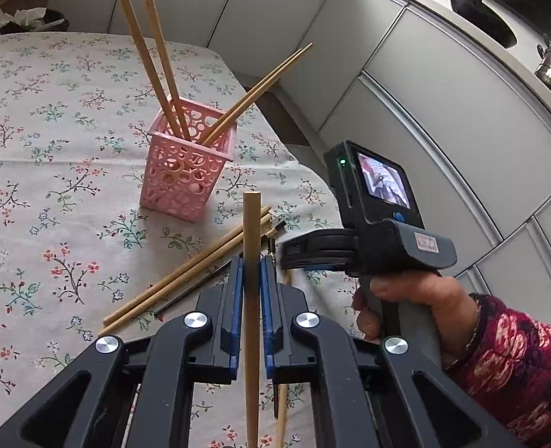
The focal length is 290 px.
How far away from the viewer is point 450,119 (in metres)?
0.66

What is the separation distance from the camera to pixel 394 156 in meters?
0.84

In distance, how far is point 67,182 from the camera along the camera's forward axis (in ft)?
0.79

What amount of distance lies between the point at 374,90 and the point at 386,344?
3.178 feet

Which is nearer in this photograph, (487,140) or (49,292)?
(49,292)

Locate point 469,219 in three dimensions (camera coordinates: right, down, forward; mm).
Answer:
(538, 3, 656)

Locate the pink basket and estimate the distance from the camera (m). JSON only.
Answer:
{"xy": [186, 170], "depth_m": 0.240}

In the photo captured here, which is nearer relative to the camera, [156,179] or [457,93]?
[156,179]

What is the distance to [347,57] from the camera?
35.87 inches

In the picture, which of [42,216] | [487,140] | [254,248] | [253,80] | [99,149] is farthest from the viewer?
[253,80]

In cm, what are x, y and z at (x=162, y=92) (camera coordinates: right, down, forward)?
(-9.0, -10.4, 19.7)

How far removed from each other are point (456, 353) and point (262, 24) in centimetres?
119.5

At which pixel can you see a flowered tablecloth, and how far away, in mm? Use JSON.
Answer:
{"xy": [22, 151], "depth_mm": 221}

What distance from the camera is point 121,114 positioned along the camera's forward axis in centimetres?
33.4

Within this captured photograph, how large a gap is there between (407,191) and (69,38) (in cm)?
63.3

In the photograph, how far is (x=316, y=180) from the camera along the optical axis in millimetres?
457

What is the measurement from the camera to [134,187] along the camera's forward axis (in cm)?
28.4

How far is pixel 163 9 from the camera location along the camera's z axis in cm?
71.8

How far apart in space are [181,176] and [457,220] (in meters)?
0.74
